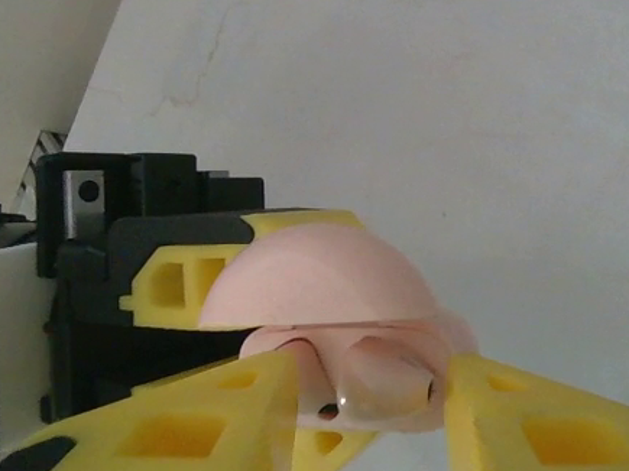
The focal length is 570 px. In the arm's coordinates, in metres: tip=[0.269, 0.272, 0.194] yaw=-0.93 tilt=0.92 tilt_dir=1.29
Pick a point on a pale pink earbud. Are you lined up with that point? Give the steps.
Pale pink earbud: pixel (388, 385)
Where the gripper would land if lowered vertically: (371, 377)
Error right in the image ≈ 0.004 m
Error up in the image ≈ -0.001 m
Image right, in the arm's axes = (cos(yaw), sin(yaw)) = (cos(-0.93), sin(-0.93)) = (0.598, -0.802)
Image up, in the arm's axes = (-sin(yaw), cos(yaw)) = (0.802, 0.598)
Move = error right × image right + error up × image up = 0.004 × (0.598, -0.802) + (-0.001) × (0.802, 0.598) = (0.002, -0.004) m
Goal = tip + move = (0.269, 0.272) + (0.002, -0.004) = (0.271, 0.268) m
Length of the move = √(0.002² + (-0.004)²) = 0.004 m
Lined up (within 0.02 m)? 0.004 < 0.02, so yes
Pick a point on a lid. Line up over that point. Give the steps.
Lid: pixel (323, 276)
Where the gripper would land if lowered vertically: (371, 377)
Error right in the image ≈ -0.006 m
Error up in the image ≈ 0.016 m
Image right, in the arm's axes = (cos(yaw), sin(yaw)) = (cos(-0.93), sin(-0.93)) = (0.598, -0.802)
Image up, in the arm's axes = (-sin(yaw), cos(yaw)) = (0.802, 0.598)
Move = error right × image right + error up × image up = -0.006 × (0.598, -0.802) + 0.016 × (0.802, 0.598) = (0.009, 0.014) m
Goal = tip + move = (0.269, 0.272) + (0.009, 0.014) = (0.278, 0.286) m
Length of the move = √(0.009² + 0.014²) = 0.017 m
Lined up before moving (within 0.02 m)? 0.017 < 0.02, so yes
